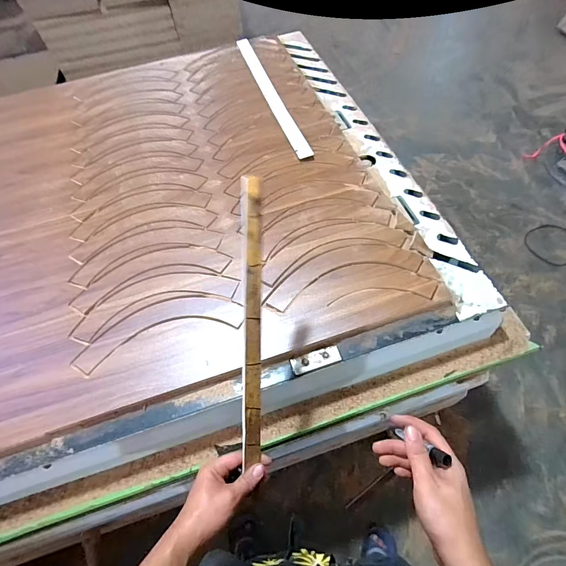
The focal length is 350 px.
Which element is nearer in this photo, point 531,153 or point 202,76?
point 202,76

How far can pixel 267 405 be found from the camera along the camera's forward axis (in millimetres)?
756

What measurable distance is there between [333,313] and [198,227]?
0.392 meters

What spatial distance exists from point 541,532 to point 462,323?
1.017m

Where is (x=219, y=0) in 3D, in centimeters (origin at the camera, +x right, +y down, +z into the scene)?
(-36.6, -163.9, 204.8)

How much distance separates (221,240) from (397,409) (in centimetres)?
62.9

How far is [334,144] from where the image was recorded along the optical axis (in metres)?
0.975

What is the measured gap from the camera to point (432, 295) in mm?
715

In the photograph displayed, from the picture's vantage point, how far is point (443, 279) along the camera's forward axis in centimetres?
75.4

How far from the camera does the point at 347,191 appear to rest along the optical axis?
87.5 centimetres

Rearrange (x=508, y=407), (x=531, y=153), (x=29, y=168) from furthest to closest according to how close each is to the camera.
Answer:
(x=531, y=153) > (x=508, y=407) > (x=29, y=168)

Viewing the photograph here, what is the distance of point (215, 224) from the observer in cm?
85.3

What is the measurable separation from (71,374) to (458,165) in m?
2.204

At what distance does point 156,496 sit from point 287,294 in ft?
2.048

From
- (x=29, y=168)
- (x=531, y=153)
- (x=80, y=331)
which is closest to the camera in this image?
(x=80, y=331)

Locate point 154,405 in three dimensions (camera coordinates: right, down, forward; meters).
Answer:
(-0.238, 0.228, 0.655)

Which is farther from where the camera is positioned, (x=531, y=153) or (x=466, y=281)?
(x=531, y=153)

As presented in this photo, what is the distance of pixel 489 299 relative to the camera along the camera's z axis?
72.4cm

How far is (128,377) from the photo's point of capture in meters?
0.672

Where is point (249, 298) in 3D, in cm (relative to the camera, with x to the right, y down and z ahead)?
(-4.7, 2.2, 50.2)

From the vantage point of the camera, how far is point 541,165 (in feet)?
6.537

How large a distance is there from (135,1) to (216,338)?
223.8 centimetres

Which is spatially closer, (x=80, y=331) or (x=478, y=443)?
(x=80, y=331)
